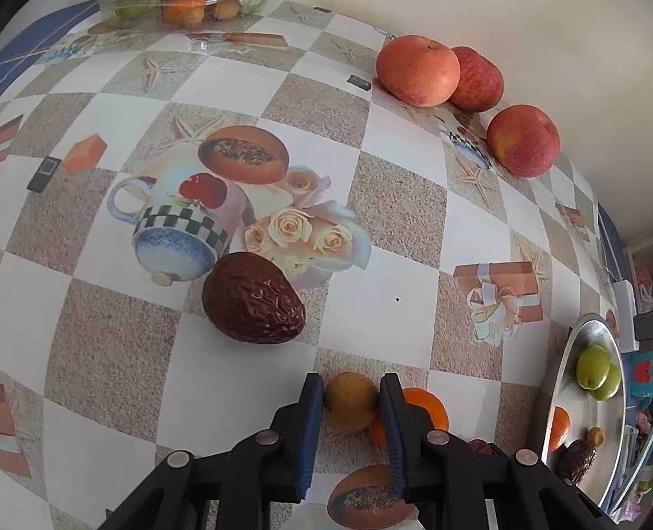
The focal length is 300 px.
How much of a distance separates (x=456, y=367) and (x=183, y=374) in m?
0.15

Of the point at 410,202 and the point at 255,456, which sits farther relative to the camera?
the point at 410,202

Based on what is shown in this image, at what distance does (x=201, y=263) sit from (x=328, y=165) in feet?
0.30

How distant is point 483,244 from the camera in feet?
0.62

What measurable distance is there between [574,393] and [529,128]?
25.7 cm

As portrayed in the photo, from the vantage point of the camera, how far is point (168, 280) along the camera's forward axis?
0.12m

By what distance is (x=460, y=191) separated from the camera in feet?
0.64

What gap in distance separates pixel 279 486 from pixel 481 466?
5.6cm

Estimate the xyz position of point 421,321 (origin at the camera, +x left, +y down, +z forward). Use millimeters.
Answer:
(-53, 31, 157)

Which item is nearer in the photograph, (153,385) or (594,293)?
(153,385)

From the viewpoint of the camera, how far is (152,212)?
12.9 cm

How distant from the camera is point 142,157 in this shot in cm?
13.6

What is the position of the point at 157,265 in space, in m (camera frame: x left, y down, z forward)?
(0.080, -0.002, 0.123)

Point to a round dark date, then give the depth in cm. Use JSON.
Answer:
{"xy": [252, 304], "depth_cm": 10.4}

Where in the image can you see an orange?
(431,406)

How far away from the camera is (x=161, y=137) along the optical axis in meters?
0.14

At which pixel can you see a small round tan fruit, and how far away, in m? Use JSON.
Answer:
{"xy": [350, 400], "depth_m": 0.109}

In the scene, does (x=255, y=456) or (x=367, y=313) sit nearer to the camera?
(x=255, y=456)

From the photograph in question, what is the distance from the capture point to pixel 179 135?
0.479 ft

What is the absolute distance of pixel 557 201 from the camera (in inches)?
11.24
